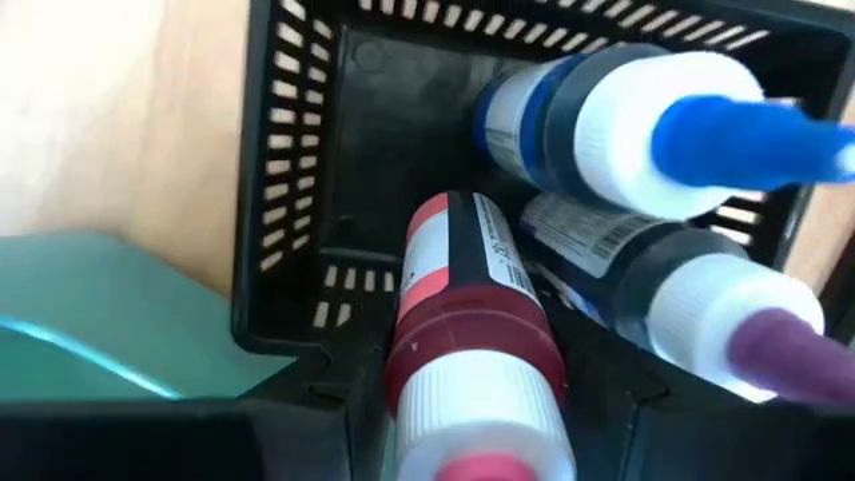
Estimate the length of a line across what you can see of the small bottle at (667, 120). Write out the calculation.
Real size ≈ 2.7 cm
Endpoints: (656, 216), (675, 54)
Apparent size = sqrt((675 - 656)^2 + (216 - 54)^2) = 163 px
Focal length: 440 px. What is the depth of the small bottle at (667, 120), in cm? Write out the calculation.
Distance = focal length * real size / apparent size = 440 * 2.7 / 163 = 7.3 cm
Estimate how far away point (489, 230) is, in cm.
11.0
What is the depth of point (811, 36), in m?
0.112
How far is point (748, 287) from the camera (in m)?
0.080
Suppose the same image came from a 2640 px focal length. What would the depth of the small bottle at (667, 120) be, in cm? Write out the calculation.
Distance = focal length * real size / apparent size = 2640 * 2.7 / 163 = 43.7 cm
